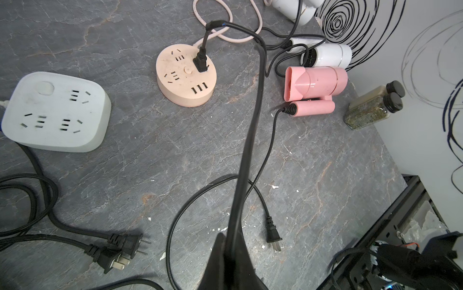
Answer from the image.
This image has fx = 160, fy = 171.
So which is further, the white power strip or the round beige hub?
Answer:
the round beige hub
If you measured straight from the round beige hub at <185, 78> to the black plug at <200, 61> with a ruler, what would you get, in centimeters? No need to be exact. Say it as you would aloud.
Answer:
four centimetres
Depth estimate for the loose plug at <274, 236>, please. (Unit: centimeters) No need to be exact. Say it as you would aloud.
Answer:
twenty-eight centimetres
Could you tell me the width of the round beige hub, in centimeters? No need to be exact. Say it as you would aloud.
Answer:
eleven centimetres
